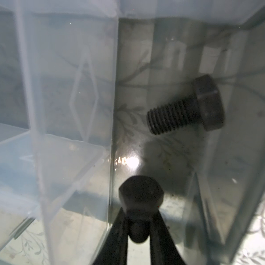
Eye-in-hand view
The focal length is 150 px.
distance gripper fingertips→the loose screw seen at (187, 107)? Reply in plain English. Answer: Looks like 69 millimetres.
